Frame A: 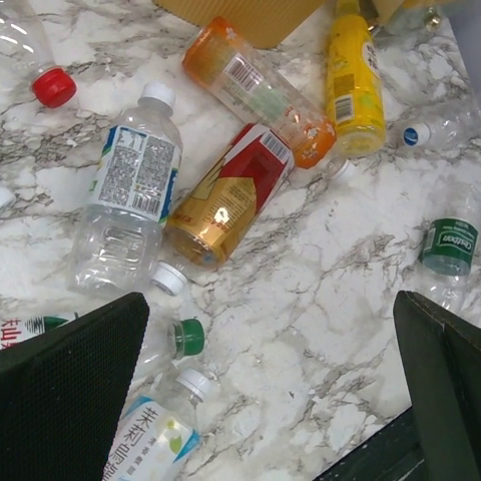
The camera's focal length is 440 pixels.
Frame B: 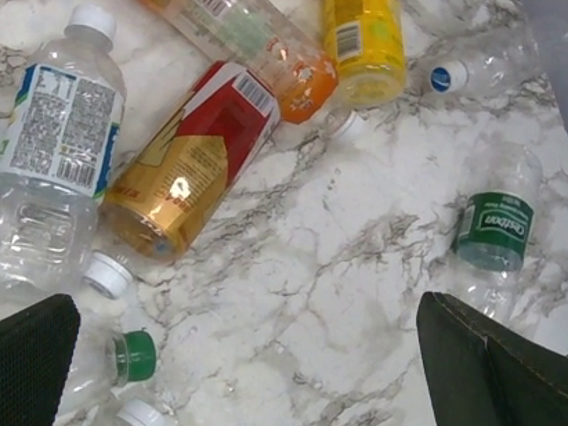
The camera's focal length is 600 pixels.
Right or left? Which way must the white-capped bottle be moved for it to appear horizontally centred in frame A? Right
